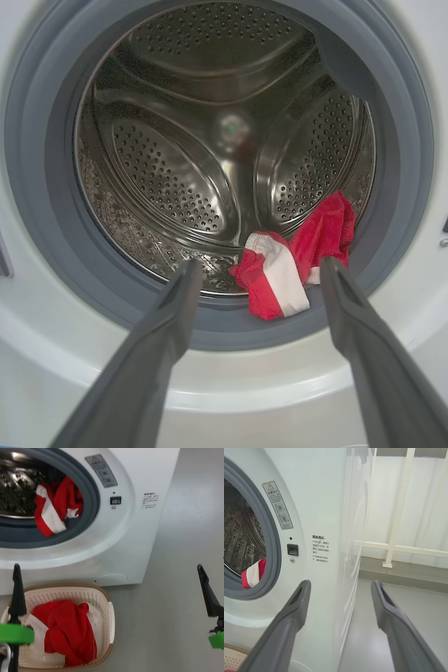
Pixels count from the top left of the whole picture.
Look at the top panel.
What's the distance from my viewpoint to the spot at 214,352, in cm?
I'd estimate 33.2 cm.
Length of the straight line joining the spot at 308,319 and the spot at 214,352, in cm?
I'd say 11.1 cm.
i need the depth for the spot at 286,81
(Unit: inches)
Approximately 20.5 in.
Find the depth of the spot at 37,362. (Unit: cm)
I'd estimate 31.6 cm.
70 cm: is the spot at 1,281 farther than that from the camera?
no
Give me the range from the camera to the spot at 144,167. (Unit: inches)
Its depth is about 24.8 in.
